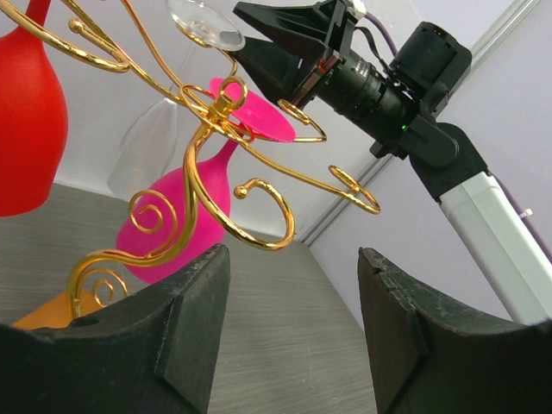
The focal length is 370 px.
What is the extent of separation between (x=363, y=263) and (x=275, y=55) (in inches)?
10.59

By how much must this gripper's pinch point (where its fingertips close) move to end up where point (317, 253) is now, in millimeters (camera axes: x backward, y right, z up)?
(-884, 111, -109)

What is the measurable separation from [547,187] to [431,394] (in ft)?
2.633

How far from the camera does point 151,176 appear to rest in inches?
26.18

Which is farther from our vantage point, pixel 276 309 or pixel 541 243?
pixel 276 309

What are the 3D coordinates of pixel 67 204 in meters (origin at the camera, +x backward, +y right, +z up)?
(-0.571, -0.309, 0.003)

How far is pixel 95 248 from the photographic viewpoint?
1.760 ft

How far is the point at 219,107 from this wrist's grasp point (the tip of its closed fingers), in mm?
125

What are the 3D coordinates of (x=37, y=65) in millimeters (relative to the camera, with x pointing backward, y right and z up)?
(-229, -141, 84)

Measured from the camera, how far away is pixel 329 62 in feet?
1.057

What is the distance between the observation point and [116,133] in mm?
611

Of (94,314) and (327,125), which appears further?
(327,125)

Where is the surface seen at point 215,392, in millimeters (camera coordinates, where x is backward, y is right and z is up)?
(-477, -77, -236)

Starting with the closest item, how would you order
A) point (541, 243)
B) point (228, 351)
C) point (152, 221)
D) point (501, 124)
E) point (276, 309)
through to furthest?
point (152, 221), point (541, 243), point (228, 351), point (276, 309), point (501, 124)

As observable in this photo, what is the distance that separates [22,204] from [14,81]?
85 millimetres

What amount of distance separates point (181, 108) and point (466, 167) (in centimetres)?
46.2

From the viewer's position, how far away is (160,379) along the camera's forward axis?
0.253 feet

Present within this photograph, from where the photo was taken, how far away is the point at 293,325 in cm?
69.6

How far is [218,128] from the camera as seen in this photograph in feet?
0.741

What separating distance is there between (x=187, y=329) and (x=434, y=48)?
0.361 m

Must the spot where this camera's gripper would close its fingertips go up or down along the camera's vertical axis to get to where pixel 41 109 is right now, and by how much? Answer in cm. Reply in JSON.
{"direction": "up", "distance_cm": 7.8}

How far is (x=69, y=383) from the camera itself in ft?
0.174

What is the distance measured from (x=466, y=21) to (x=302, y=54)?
0.615 meters

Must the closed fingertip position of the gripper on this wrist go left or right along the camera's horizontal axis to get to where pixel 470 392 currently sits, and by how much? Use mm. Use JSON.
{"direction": "right", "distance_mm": 23}

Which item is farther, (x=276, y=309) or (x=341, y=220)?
(x=341, y=220)

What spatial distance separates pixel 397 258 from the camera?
87.3 cm

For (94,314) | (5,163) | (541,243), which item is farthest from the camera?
(541,243)
